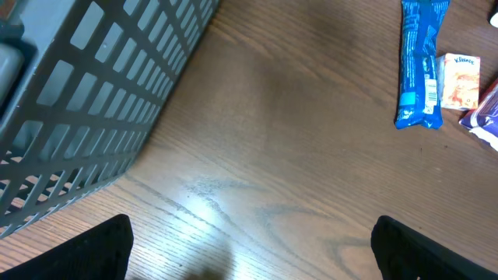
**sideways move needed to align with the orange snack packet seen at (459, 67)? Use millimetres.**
Right: 294 millimetres.

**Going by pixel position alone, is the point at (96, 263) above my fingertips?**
No.

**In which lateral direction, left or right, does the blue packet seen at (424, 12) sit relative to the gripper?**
Right.

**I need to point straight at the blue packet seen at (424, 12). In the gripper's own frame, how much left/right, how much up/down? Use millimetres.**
Right: 249 millimetres; up: 80 millimetres.

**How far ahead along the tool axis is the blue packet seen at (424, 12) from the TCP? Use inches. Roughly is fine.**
~13 inches.

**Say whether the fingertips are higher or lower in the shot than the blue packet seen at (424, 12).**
Lower.

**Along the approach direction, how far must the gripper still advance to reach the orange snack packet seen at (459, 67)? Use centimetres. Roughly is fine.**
~29 centimetres.

